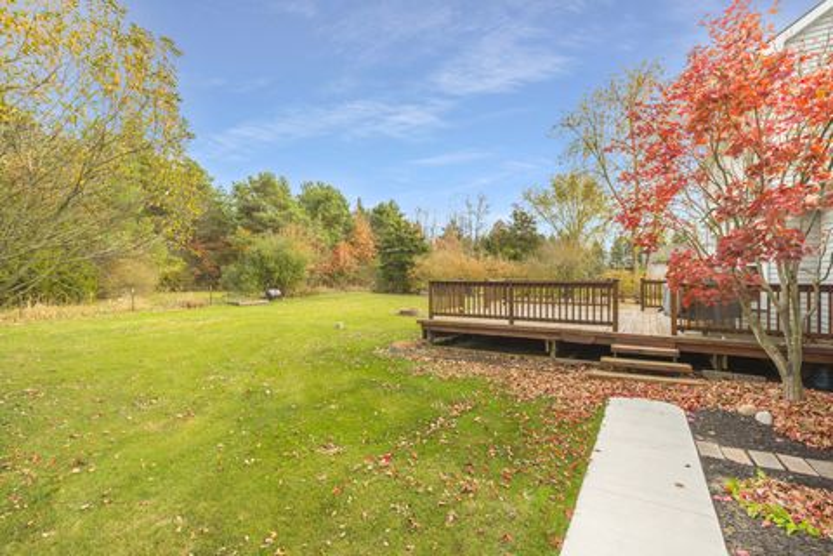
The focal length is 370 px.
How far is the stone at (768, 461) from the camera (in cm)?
319.3
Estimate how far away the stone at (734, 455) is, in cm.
327.7
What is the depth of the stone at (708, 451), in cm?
342.3
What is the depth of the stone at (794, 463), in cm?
311.1
